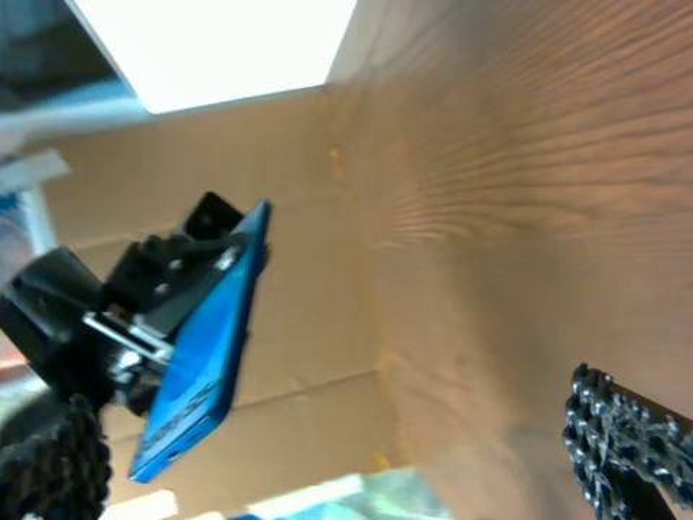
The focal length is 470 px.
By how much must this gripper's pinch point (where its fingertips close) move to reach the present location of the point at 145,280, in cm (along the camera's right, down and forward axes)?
(-12.5, -2.1, 20.1)

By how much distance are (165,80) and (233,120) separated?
0.173 metres

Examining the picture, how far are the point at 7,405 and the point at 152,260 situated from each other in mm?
806

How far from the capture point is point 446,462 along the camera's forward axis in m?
0.726

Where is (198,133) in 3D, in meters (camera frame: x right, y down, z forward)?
(-0.297, -0.253, 0.920)

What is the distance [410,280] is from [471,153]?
0.947ft

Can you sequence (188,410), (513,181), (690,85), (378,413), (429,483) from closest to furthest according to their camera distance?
(188,410), (690,85), (513,181), (429,483), (378,413)

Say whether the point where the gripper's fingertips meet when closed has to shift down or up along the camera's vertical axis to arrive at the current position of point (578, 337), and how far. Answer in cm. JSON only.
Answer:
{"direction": "down", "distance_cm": 2.2}

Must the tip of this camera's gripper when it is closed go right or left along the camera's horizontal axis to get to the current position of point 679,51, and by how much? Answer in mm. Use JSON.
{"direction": "right", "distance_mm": 163}

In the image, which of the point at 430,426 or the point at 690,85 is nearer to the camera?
the point at 690,85

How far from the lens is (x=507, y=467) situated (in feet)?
1.708

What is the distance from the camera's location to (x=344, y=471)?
3.265 ft

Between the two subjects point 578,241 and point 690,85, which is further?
point 578,241

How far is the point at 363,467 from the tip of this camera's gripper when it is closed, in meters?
0.997

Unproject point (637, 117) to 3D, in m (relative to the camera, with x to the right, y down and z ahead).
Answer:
(0.157, -0.077, 0.260)

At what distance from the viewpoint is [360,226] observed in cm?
91.6

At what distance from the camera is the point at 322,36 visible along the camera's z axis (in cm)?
75.1

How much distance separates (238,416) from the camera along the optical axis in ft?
3.109

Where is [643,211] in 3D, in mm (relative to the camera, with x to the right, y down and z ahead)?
(166, -27, 270)

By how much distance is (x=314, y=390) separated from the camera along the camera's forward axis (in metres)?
0.976

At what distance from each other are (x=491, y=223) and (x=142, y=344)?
312 mm

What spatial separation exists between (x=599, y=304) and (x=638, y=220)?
7.1 cm

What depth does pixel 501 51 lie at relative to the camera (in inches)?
14.17

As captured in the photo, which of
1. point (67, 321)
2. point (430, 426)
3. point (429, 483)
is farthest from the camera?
point (429, 483)

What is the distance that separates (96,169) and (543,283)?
0.835 meters

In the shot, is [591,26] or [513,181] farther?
[513,181]

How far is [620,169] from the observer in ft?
0.915
